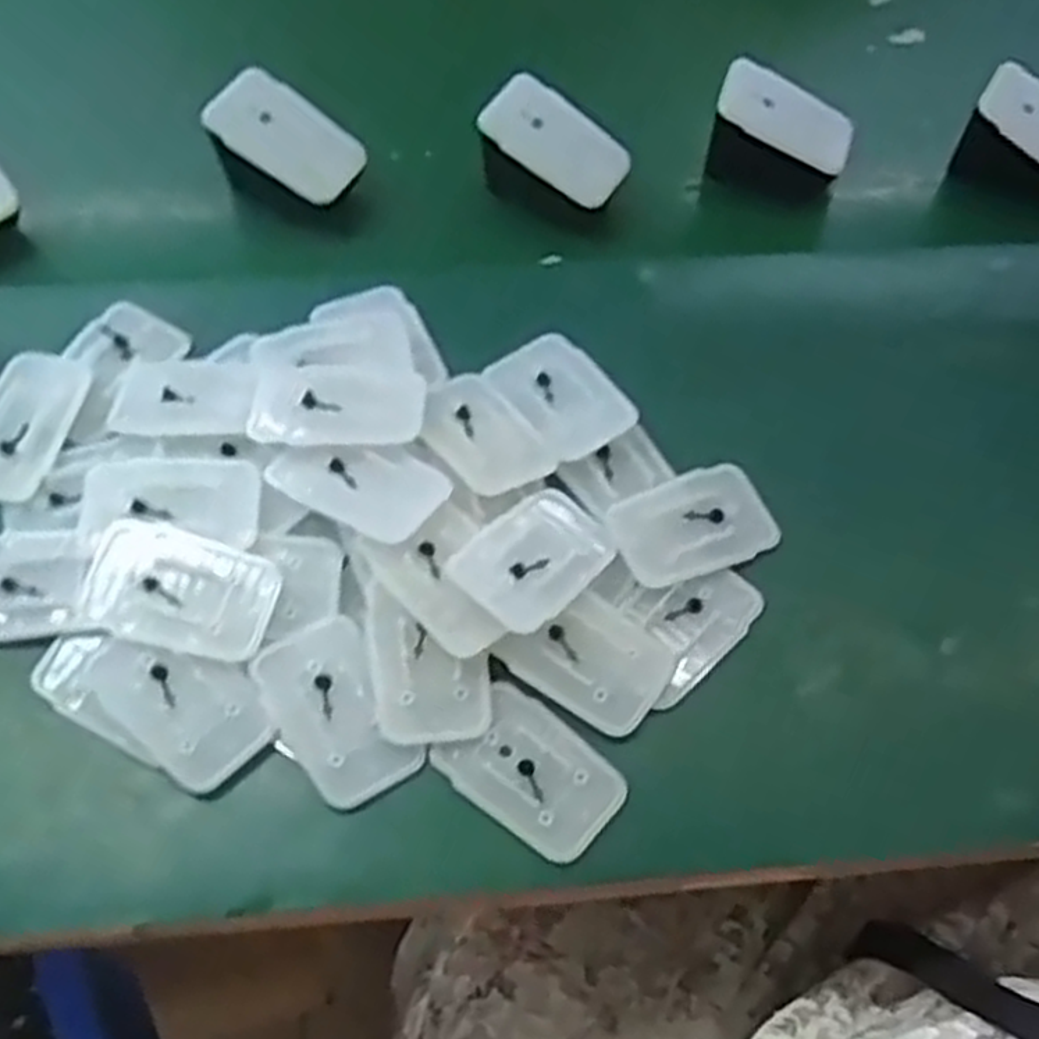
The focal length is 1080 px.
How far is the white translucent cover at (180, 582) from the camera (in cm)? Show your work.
Edge pixels: (87, 564), (269, 625)
True size: about 7.4 cm
Size in pixels = sqrt((269 - 87)^2 + (625 - 564)^2) = 192 px
Distance from the camera = focal length * true size / size in pixels = 1080 * 7.4 / 192 = 41.6 cm
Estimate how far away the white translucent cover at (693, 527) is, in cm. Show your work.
Edge pixels: (622, 561), (761, 498)
True size: about 6.5 cm
Size in pixels = sqrt((761 - 622)^2 + (561 - 498)^2) = 153 px
Distance from the camera = focal length * true size / size in pixels = 1080 * 6.5 / 153 = 45.9 cm
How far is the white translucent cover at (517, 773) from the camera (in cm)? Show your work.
Edge pixels: (439, 747), (577, 860)
True size: about 6.8 cm
Size in pixels = sqrt((577 - 439)^2 + (860 - 747)^2) = 178 px
Distance from the camera = focal length * true size / size in pixels = 1080 * 6.8 / 178 = 41.3 cm
